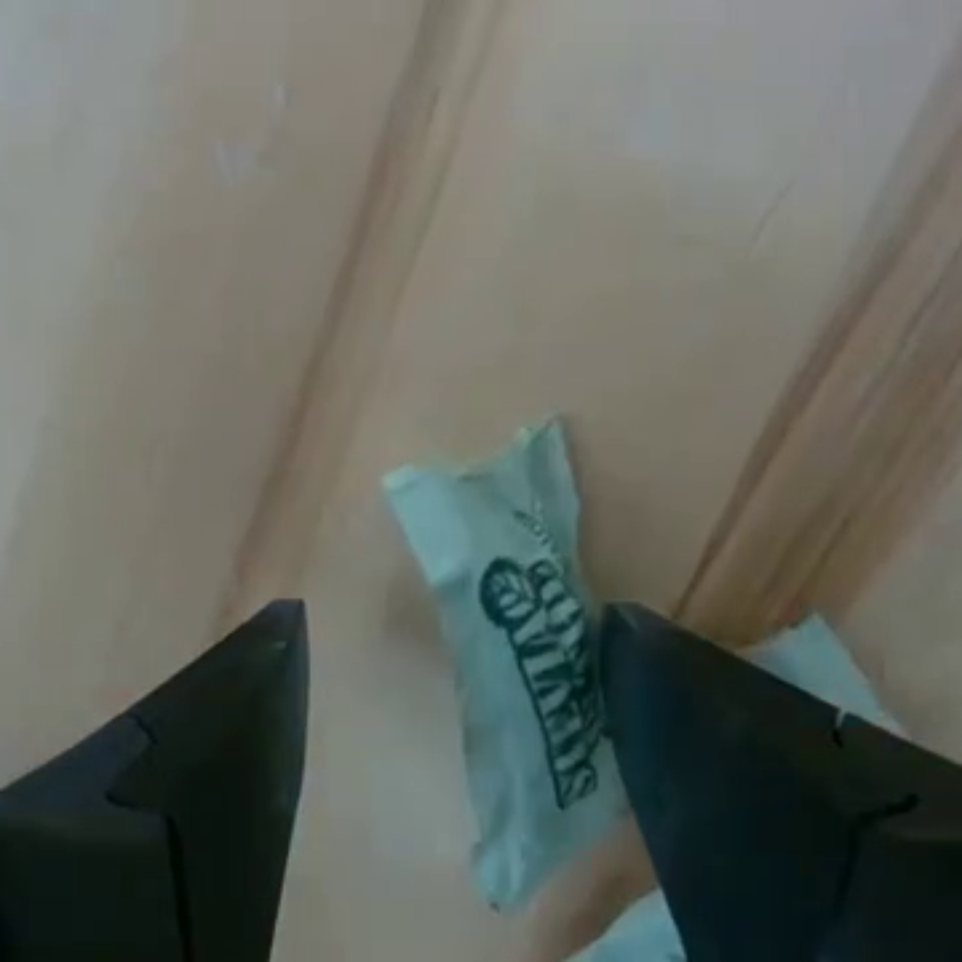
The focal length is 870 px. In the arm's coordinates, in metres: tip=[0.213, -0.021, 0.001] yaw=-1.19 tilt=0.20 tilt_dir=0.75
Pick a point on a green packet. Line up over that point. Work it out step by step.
Green packet: pixel (487, 517)
Where the gripper would land: (458, 639)
Offset right in the picture ≈ 0.003 m
Offset up in the picture ≈ 0.016 m
Picture right, in the arm's axes = (cos(yaw), sin(yaw)) = (cos(-1.19), sin(-1.19)) = (0.372, -0.928)
Picture up, in the arm's axes = (-sin(yaw), cos(yaw)) = (0.928, 0.372)
Move = offset right × picture right + offset up × picture up = 0.003 × (0.372, -0.928) + 0.016 × (0.928, 0.372) = (0.016, 0.003) m
Target = tip + move = (0.213, -0.021) + (0.016, 0.003) = (0.229, -0.018) m
Distance to move = √(0.016² + 0.003²) = 0.016 m
Lined up before moving (within 0.02 m)? 0.016 < 0.02, so yes
